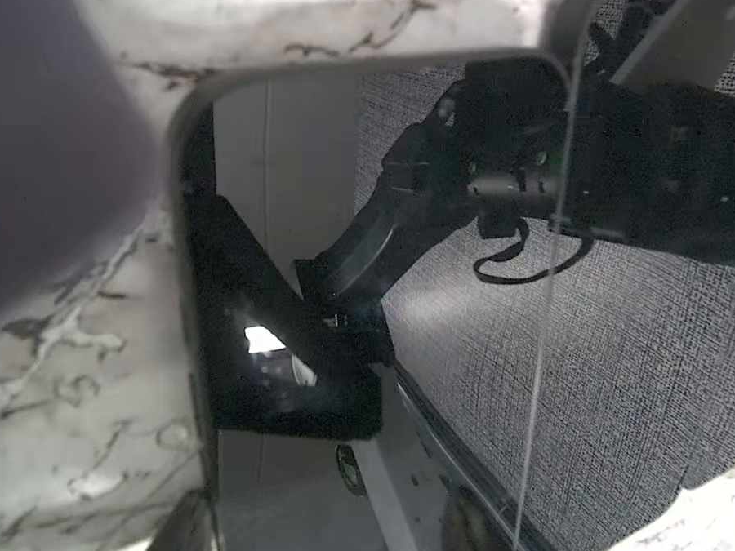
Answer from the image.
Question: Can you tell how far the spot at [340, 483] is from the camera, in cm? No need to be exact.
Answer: 12

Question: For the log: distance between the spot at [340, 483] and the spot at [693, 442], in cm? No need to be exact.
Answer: 14

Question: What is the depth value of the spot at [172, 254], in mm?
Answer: 82

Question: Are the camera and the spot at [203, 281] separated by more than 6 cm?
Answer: Yes.

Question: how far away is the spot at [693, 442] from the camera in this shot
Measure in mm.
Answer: 197

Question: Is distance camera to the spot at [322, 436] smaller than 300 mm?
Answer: Yes.

